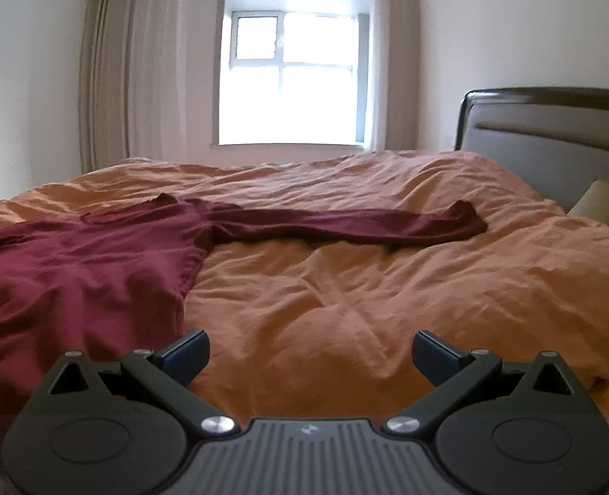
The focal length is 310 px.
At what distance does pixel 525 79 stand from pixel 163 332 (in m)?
1.899

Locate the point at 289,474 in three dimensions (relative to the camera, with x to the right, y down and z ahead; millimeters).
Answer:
(-3, 40, 46)

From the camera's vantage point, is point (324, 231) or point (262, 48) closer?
point (324, 231)

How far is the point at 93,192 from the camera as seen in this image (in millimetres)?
632

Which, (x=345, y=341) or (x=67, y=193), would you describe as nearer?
(x=345, y=341)

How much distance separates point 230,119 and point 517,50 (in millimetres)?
2639

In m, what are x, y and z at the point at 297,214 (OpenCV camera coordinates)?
(-0.010, -0.047, 0.446)

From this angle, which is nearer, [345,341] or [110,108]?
[345,341]

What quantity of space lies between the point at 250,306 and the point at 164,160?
2.731 metres

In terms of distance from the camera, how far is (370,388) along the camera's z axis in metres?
0.173

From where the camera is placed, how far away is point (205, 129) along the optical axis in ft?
8.584

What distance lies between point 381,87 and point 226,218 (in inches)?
102.47

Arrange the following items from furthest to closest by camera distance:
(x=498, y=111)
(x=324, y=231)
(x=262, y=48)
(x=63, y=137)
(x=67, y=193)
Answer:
(x=262, y=48) → (x=63, y=137) → (x=498, y=111) → (x=67, y=193) → (x=324, y=231)

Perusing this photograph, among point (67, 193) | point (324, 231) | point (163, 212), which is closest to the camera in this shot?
point (324, 231)

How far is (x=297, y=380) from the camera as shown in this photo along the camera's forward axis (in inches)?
7.15

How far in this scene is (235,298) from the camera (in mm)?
275

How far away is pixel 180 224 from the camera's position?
42.7 cm

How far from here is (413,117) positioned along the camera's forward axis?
265.0cm

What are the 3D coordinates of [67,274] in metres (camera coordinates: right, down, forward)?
(-0.260, 0.027, 0.274)

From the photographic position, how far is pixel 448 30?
1.867 meters

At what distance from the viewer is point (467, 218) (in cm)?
42.7

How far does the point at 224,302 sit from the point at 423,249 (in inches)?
9.53

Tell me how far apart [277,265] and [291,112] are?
126.07 inches
